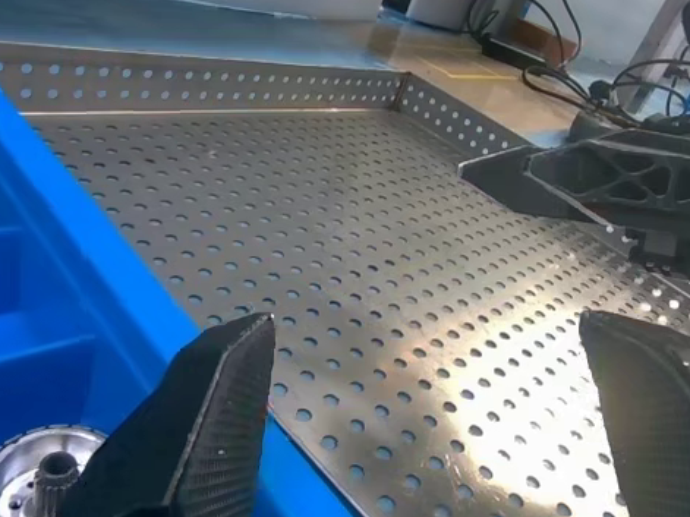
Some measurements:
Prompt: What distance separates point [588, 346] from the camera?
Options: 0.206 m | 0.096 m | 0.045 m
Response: 0.096 m

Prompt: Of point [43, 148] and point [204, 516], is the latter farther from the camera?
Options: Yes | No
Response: No

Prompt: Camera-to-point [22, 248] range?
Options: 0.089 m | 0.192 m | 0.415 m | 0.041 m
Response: 0.192 m

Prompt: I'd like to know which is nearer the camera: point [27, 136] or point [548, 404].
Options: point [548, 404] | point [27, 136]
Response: point [27, 136]

